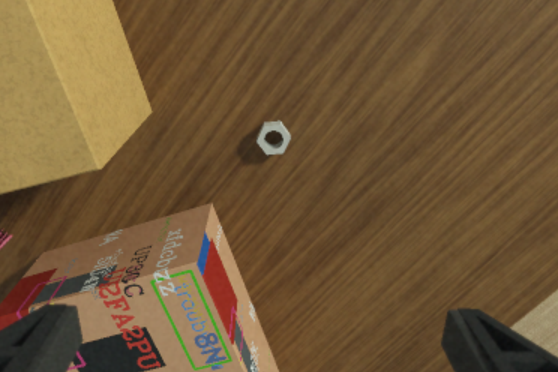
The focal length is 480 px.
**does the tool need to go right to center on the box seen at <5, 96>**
no

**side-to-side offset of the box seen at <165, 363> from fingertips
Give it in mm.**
left 52 millimeters

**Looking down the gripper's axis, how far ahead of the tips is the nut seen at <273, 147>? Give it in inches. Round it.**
7 inches

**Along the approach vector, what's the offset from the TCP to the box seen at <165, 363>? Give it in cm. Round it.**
12 centimeters

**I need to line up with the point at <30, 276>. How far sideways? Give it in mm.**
left 132 millimeters

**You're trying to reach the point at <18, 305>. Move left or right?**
left

